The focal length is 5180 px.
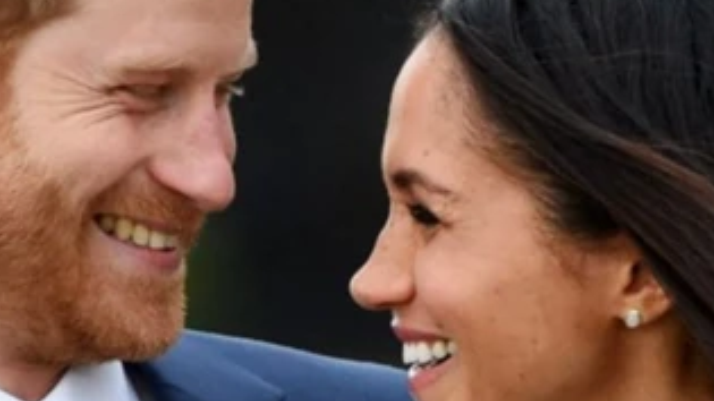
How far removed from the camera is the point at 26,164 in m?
6.08

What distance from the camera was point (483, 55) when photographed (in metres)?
5.88

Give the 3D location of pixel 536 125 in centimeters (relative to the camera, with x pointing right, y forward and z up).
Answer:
(20, 575, 8)

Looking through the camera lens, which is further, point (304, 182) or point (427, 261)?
point (304, 182)

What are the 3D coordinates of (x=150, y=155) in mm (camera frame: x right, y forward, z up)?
(-245, 6156, 54)

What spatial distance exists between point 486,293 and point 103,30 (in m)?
0.63

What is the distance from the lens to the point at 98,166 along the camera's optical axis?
239 inches

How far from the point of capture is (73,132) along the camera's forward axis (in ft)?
19.9

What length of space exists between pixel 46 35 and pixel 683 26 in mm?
823

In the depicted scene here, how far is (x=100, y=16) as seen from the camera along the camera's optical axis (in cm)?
614

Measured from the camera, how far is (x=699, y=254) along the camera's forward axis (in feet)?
18.5

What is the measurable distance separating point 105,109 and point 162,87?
0.13 meters

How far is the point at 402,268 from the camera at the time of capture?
6.00m

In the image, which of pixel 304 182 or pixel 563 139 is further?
pixel 304 182

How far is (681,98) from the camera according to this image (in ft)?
18.8

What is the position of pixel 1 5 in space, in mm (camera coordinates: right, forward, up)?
(-421, 6129, 231)

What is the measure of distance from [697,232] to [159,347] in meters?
0.77

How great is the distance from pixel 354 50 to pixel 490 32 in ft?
30.4

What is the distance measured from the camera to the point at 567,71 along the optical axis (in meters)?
5.77

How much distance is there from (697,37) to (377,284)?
1.66ft

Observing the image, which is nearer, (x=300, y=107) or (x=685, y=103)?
(x=685, y=103)
